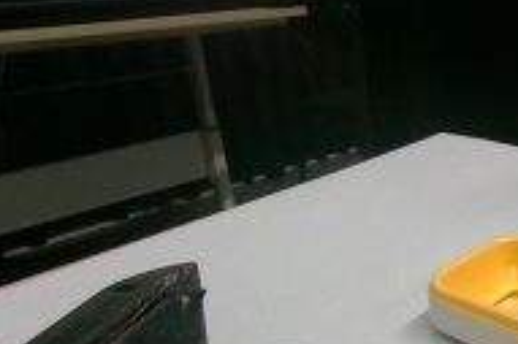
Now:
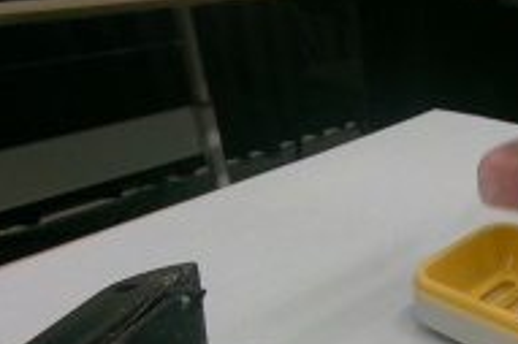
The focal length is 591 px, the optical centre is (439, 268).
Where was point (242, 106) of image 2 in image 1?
[247, 131]
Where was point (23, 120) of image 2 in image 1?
[33, 143]
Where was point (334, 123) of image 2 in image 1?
[338, 148]
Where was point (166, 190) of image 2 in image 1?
[171, 213]
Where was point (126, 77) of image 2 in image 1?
[135, 102]
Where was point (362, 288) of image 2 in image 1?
[378, 297]
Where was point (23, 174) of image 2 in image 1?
[32, 196]
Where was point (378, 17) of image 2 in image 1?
[383, 45]
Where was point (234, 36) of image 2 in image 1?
[241, 63]
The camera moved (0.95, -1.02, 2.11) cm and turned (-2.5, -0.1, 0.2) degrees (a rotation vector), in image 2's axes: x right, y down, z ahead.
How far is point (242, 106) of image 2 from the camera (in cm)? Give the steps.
Same point in image 1: (247, 131)
Lens distortion: small
With the camera's turn undone = (247, 131) rotated by (2.5, 0.1, -0.2) degrees = (245, 104)
Disparity in x = 245 - 242 = 3 px, too small to triangulate
Depth by eye ~ 227.5 cm
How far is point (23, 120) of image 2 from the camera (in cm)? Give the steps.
Same point in image 1: (33, 143)
Lens distortion: too large to triangulate
Depth by eye ~ 171.3 cm
